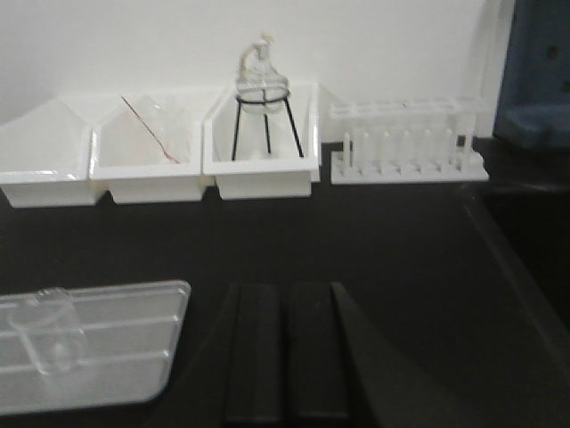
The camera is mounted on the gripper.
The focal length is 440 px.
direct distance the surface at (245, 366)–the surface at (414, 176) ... 23.4 in
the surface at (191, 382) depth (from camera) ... 3.0 in
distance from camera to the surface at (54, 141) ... 30.0 in
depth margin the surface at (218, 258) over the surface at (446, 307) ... 3.9 in
